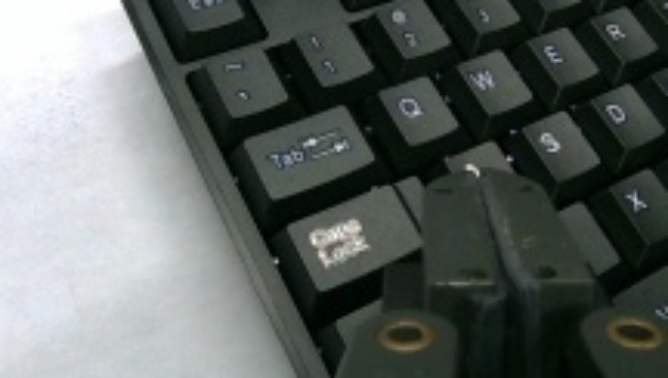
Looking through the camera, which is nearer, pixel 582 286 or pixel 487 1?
pixel 582 286

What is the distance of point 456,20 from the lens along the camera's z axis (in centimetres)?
14.9

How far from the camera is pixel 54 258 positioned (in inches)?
5.41

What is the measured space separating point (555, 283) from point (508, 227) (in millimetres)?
13

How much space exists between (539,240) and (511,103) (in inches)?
2.49

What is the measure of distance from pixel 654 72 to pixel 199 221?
0.359 feet

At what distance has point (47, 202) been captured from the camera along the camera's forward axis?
143 mm

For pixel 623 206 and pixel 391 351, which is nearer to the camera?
pixel 391 351

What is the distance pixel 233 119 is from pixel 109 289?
4.0 cm

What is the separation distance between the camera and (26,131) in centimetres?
15.0

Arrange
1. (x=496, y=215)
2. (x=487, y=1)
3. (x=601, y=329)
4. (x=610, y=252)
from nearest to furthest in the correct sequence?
(x=601, y=329) < (x=496, y=215) < (x=610, y=252) < (x=487, y=1)

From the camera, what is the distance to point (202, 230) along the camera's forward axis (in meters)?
0.14

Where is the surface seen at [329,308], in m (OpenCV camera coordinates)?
(0.000, 0.021, 0.119)

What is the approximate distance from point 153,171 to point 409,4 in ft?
0.22

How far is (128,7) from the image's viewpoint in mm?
145

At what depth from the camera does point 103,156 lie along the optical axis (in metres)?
0.15

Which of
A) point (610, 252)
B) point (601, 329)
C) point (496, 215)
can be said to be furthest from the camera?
point (610, 252)

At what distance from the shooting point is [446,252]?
8.1 centimetres

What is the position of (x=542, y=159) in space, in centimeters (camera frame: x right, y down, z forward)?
(4.2, -0.6, 13.2)

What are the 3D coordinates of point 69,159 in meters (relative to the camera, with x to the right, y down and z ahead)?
(-0.054, -0.006, 0.148)

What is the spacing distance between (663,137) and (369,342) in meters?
0.10

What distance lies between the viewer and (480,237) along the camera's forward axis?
0.08 metres
